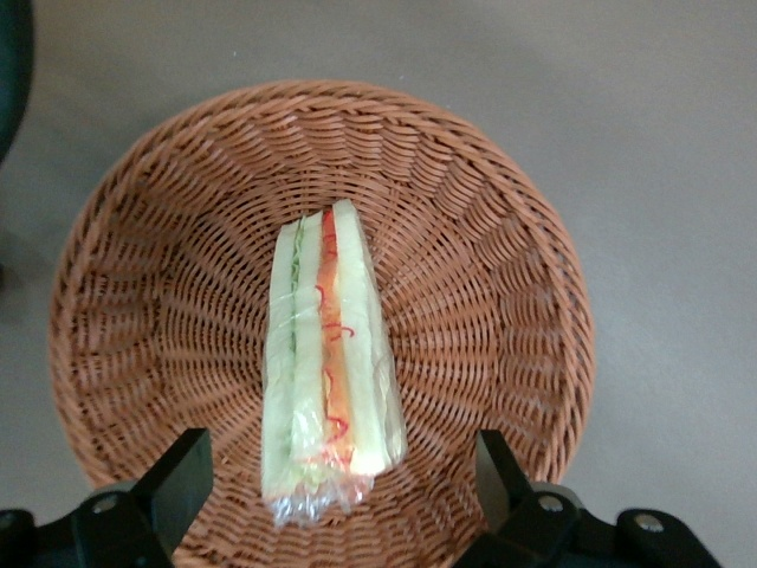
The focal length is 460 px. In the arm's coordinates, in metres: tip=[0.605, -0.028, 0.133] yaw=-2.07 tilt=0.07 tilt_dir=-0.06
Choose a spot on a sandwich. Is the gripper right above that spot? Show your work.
Sandwich: pixel (327, 362)
Going straight down, the gripper lands at: (350, 427)
Gap right in the picture ≈ -0.010 m
Gap up in the picture ≈ 0.021 m
Picture right, in the arm's axes = (cos(yaw), sin(yaw)) = (cos(-2.07), sin(-2.07)) = (-0.479, -0.878)
Picture up, in the arm's axes = (-sin(yaw), cos(yaw)) = (0.878, -0.479)
Move = gap right · picture right + gap up · picture up = -0.010 · (-0.479, -0.878) + 0.021 · (0.878, -0.479) = (0.023, -0.001) m
Goal = tip + move = (0.605, -0.028) + (0.023, -0.001) = (0.628, -0.029) m
Length of the move = √(0.023² + (-0.001)²) = 0.023 m
Lined up (within 0.02 m)? 0.023 ≥ 0.02, so no
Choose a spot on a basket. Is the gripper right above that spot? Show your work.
Basket: pixel (498, 236)
Going straight down, the gripper lands at: (350, 427)
Gap right in the picture ≈ 0.075 m
Gap up in the picture ≈ 0.073 m
Picture right, in the arm's axes = (cos(yaw), sin(yaw)) = (cos(-2.07), sin(-2.07)) = (-0.479, -0.878)
Picture up, in the arm's axes = (-sin(yaw), cos(yaw)) = (0.878, -0.479)
Move = gap right · picture right + gap up · picture up = 0.075 · (-0.479, -0.878) + 0.073 · (0.878, -0.479) = (0.028, -0.101) m
Goal = tip + move = (0.605, -0.028) + (0.028, -0.101) = (0.633, -0.129) m
Length of the move = √(0.028² + (-0.101)²) = 0.105 m
Lined up (within 0.02 m)? 0.105 ≥ 0.02, so no
